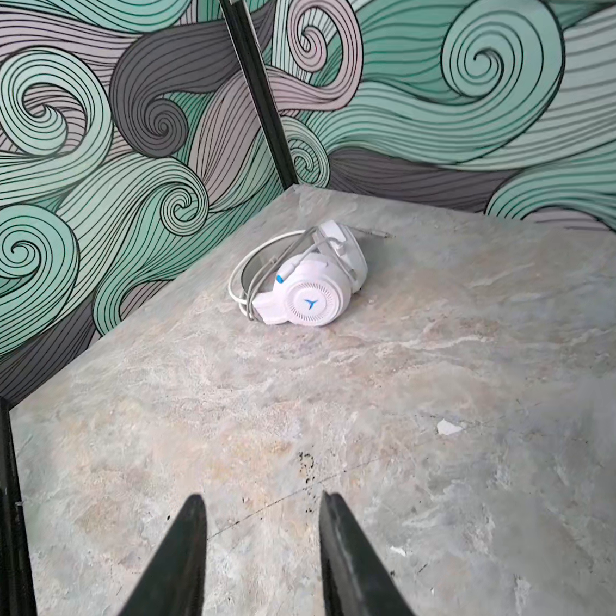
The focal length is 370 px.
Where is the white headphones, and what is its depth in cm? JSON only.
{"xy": [320, 275], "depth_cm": 44.4}
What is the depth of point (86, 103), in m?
0.62
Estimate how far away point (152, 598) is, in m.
0.06
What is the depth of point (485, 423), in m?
0.34
